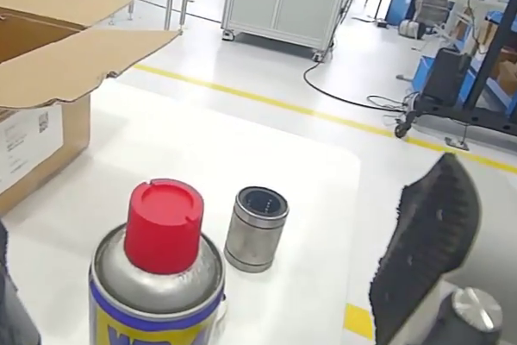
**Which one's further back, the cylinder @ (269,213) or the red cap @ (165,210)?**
the cylinder

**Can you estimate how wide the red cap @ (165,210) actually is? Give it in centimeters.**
3.2 cm

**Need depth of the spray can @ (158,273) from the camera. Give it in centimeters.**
18.0 cm

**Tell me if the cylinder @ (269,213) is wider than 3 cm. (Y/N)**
Y

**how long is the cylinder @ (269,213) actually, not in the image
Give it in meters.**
0.083 m

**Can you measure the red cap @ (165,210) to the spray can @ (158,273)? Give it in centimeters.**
2.9 cm

